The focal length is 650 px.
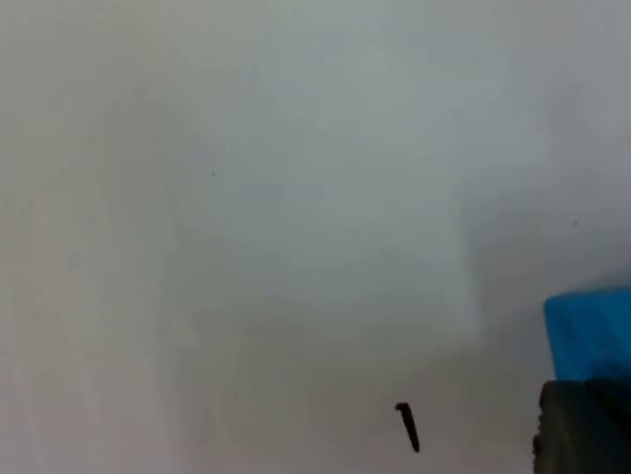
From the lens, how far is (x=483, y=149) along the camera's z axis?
0.152 meters

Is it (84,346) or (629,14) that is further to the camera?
(629,14)

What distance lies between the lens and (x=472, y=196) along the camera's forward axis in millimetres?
150

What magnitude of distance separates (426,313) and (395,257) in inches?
0.56

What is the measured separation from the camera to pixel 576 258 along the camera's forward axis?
152 millimetres

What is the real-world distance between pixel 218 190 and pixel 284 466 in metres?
0.059

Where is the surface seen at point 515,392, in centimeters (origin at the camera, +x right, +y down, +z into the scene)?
(4.5, 3.5, 14.5)

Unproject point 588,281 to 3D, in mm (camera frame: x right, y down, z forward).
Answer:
(64, 10, 152)

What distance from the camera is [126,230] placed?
0.135 meters

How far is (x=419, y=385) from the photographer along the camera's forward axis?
141mm

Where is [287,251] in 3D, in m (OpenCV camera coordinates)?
(-0.006, 0.003, 0.140)

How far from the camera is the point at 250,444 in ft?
0.438

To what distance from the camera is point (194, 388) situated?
0.437ft

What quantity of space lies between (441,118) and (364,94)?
0.062 ft

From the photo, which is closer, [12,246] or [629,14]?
[12,246]

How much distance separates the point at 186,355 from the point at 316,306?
0.094 ft

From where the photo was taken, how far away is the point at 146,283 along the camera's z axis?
5.29 inches

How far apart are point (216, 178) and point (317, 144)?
0.024 metres

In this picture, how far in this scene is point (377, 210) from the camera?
5.72 inches
